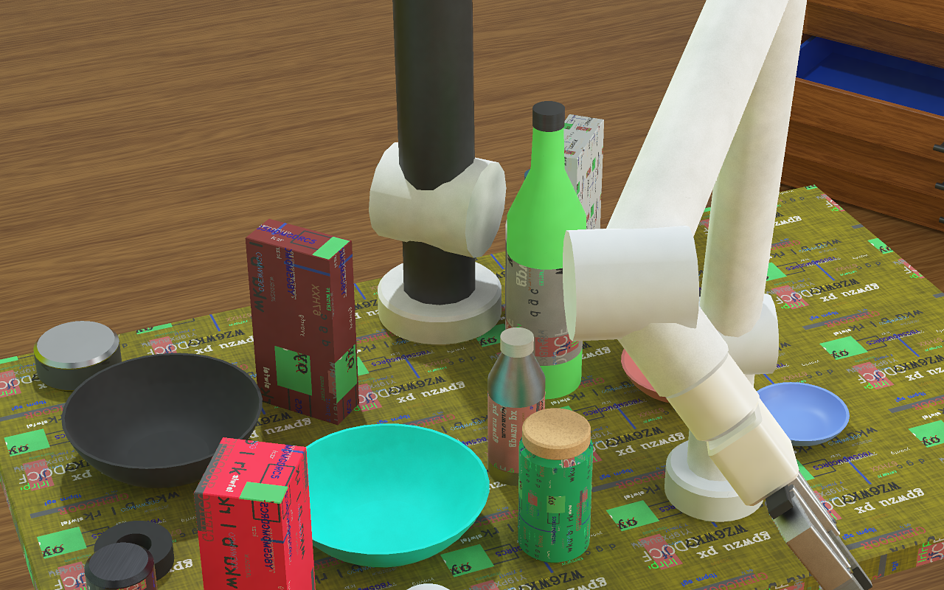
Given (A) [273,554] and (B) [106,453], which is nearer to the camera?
(A) [273,554]

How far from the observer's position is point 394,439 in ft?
5.597

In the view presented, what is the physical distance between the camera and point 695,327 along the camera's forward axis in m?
1.137

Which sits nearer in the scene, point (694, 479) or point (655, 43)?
point (694, 479)

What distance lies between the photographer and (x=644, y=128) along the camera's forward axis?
3.700 meters

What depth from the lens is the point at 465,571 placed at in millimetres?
1609

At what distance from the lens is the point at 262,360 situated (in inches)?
70.80

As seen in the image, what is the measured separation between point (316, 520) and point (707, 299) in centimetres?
40.1

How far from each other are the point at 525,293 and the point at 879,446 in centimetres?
36.7

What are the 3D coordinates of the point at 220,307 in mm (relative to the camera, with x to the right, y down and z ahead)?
(-427, 21, 3139)

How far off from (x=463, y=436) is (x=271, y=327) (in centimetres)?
21.3

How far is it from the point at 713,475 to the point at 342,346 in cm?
37.3

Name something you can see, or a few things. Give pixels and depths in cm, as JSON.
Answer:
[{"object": "bowl", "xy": [805, 411], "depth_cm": 180.1}]

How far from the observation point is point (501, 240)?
3.327 m

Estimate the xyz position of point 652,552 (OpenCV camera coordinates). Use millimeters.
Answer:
(159, 227, 1630)

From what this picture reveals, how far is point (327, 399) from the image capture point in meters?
1.782

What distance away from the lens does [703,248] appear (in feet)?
6.817
